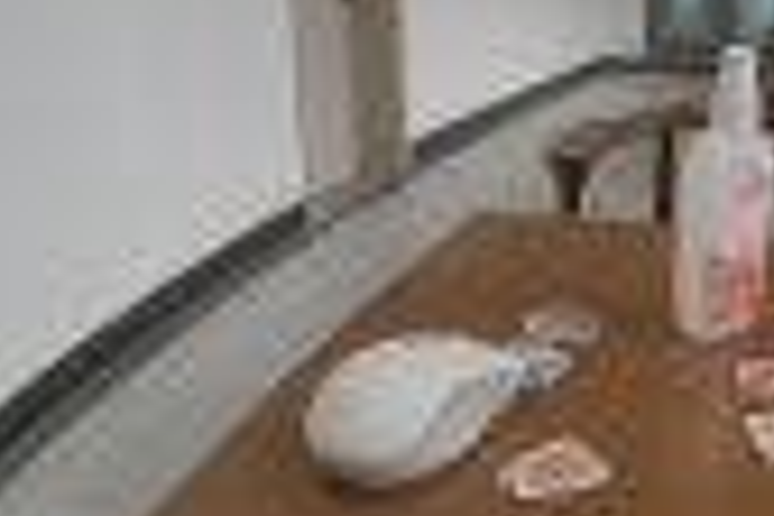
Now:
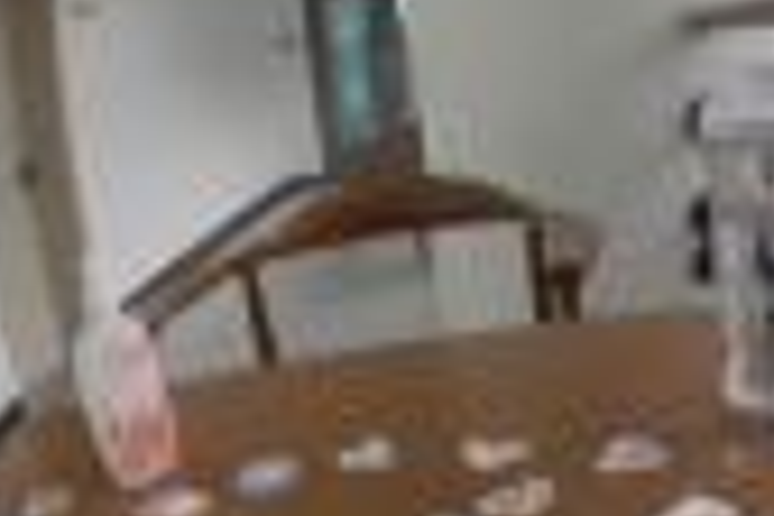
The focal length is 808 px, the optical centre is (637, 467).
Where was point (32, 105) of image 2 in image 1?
out of view
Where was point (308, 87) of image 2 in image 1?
out of view
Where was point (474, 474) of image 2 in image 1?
out of view
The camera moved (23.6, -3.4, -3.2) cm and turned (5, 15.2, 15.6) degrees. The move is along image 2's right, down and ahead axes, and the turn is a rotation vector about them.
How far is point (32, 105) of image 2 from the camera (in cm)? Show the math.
In image 1: out of view, so can't triangulate
Depth ≈ 257.1 cm
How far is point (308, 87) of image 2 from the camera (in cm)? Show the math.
In image 1: out of view, so can't triangulate
Depth ≈ 613.6 cm
